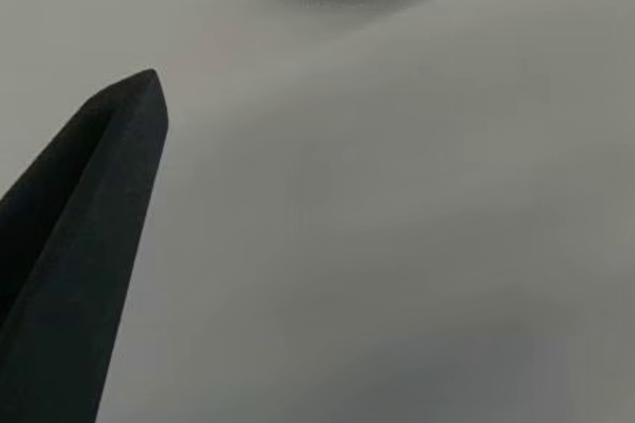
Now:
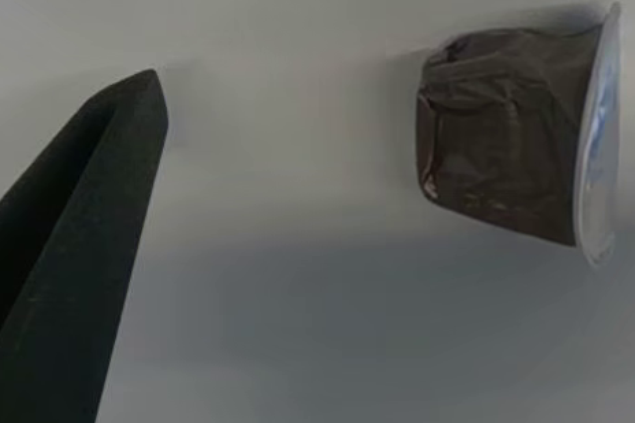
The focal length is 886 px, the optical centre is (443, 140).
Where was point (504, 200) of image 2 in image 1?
out of view
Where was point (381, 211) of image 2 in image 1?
[276, 31]
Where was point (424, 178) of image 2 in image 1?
out of view
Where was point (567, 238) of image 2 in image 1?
out of view
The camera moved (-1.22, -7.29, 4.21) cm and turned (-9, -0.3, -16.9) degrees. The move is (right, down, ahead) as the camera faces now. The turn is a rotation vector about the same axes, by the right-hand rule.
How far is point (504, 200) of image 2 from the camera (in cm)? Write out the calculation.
Match in image 1: out of view, so can't triangulate
Estimated depth ≈ 12.2 cm
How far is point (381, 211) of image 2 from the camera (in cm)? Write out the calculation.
Match in image 1: (276, 31)
Lens distortion: small
With the camera's turn undone = (276, 31) rotated by (9, 0.3, 16.9) degrees = (336, -158)
Shift in y = -158 - 211 = -369 px
Pixels from centre = -158 - 140 = -298 px
Depth = (focal length × move down - pixels from centre × move ahead) / shift = (886 × (-7.29) - (-298) × 4.21) / (-369) = (-6458.94 - (-1254.58)) / (-369) = -5204.36 / (-369) = 14.1 cm
